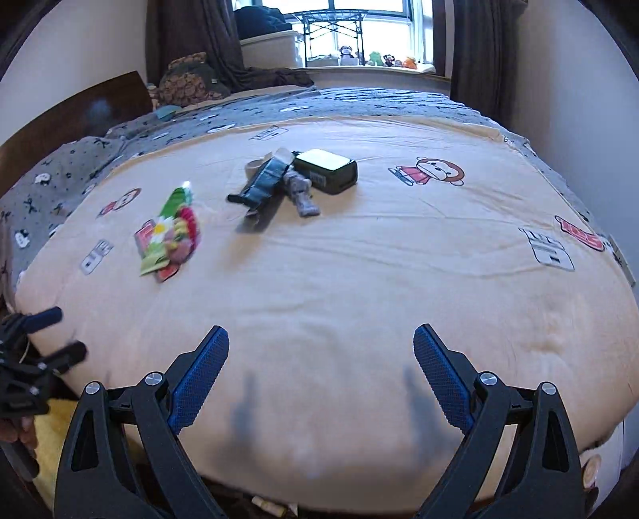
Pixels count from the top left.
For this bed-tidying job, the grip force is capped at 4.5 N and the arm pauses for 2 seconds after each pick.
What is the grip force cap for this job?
The grip force is capped at 4.5 N.
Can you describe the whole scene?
A black gripper with blue textured pads is held over a bed covered in a pale peach sheet with cartoon prints. A colourful packet and a small cluster of items, including a dark box with a pale top, lie on the sheet. Behind the bed are dark curtains and a bright window with small toys on the sill.
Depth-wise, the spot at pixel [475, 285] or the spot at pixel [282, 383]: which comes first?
the spot at pixel [282, 383]
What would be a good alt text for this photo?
A robot gripper with blue pads reaches over a bed with a pale peach cover and a few small items on it.
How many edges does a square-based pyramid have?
Eight edges
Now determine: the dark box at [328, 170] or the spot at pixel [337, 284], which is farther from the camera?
the dark box at [328, 170]
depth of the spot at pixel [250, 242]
~0.237 m
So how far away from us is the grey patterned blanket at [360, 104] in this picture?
~0.622 m
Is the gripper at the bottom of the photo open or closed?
Open
